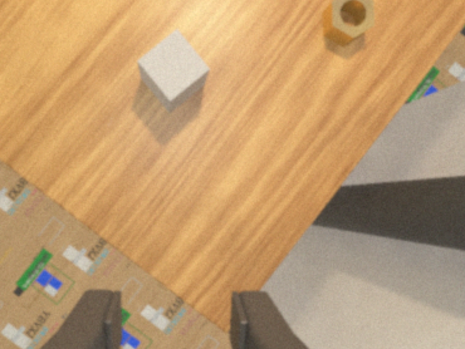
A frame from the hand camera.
<question>Which way should you move, and how far in each direction, so you point directly at the nut (millimetres)?</question>
<answer>right 167, then up 143</answer>
<question>distance from fingertips to the cube (millimetres)? Just the number.</question>
<answer>236</answer>
<question>fingertips to point (262, 10) under 230 mm? True or false?</question>
<answer>false</answer>
